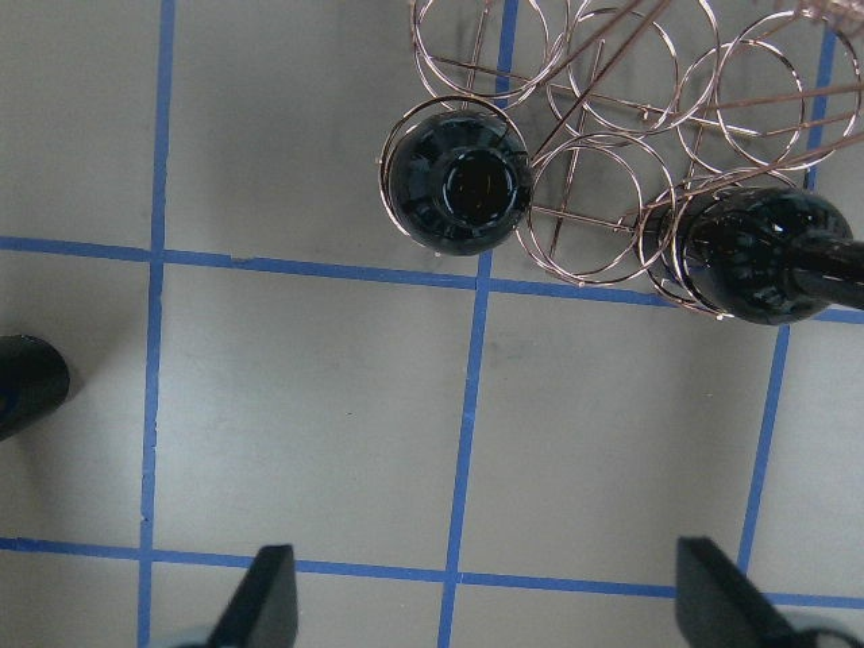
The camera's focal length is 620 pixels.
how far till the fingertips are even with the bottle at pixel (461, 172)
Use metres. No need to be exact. 0.06
